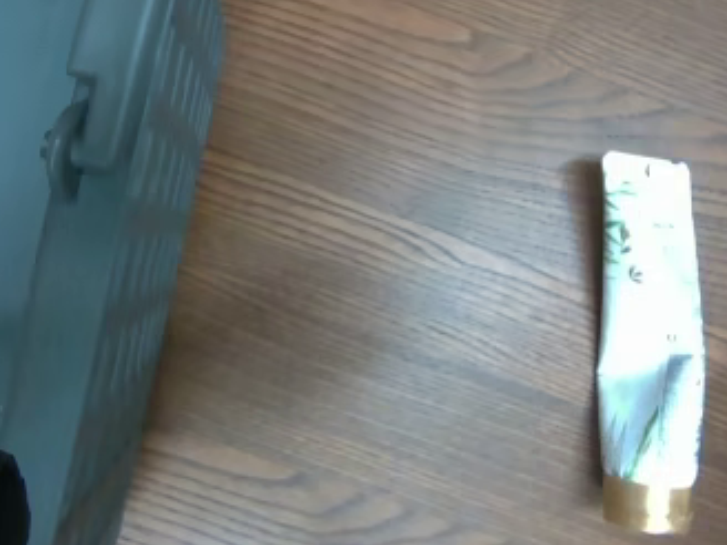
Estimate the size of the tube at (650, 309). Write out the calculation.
Real span ≈ 21.1 cm
Endpoints: (650, 158), (650, 532)
Apparent span = 532 - 158 = 374 px
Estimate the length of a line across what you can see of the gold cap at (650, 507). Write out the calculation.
Real span ≈ 4.7 cm
Endpoints: (602, 500), (690, 514)
Apparent span = sqrt((690 - 602)^2 + (514 - 500)^2) = 89 px
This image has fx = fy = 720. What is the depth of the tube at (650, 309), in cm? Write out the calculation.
Distance = focal length * real span / apparent span = 720 * 21.1 / 374 = 40.6 cm
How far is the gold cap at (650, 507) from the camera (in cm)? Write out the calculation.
Distance = focal length * real span / apparent span = 720 * 4.7 / 89 = 38.0 cm
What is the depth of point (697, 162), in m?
0.446
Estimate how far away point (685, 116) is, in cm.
44.7
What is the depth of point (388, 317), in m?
0.431
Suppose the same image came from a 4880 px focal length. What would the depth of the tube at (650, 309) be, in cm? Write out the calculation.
Distance = focal length * real span / apparent span = 4880 * 21.1 / 374 = 275.3 cm
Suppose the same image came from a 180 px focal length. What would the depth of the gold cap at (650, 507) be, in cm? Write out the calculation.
Distance = focal length * real span / apparent span = 180 * 4.7 / 89 = 9.5 cm
